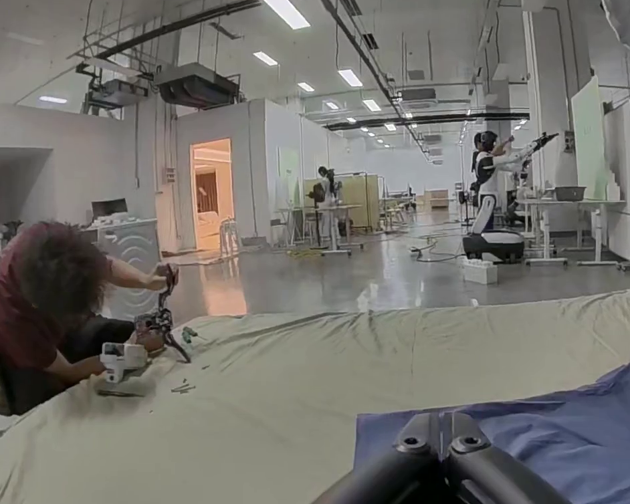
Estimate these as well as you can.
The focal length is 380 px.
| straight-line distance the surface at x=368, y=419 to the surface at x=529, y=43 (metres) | 6.79 |
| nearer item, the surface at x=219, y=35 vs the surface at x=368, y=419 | surface at x=368, y=419 |
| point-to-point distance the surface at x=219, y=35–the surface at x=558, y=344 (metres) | 8.36 |
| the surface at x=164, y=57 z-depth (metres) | 7.08 |
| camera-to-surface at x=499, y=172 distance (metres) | 4.11 |
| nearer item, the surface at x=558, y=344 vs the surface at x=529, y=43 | surface at x=558, y=344 |
